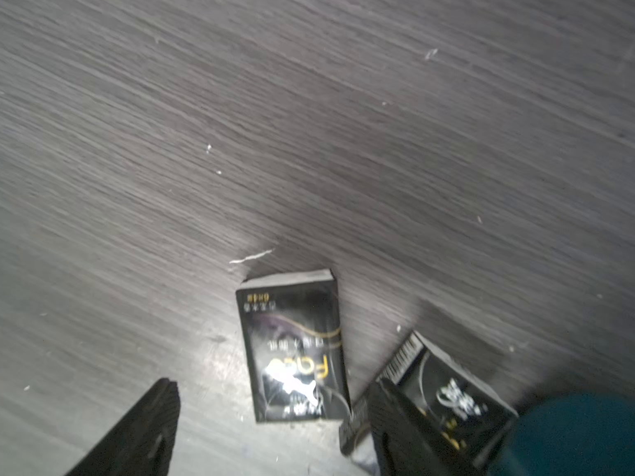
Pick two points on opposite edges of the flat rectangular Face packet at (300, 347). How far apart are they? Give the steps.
Actual size ≈ 4.5 cm
Endpoints: (245, 353), (342, 343)
Apparent size = √((342 - 245)² + (353 - 343)²) = 98 px
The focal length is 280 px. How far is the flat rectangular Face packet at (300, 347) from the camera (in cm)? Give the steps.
Depth = focal length · actual size / apparent size = 280 · 4.5 / 98 = 12.9 cm
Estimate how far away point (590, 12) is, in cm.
12.0
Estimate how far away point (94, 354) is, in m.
0.162
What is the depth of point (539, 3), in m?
0.121
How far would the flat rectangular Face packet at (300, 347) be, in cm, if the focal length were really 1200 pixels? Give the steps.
Depth = focal length · actual size / apparent size = 1200 · 4.5 / 98 = 55.1 cm
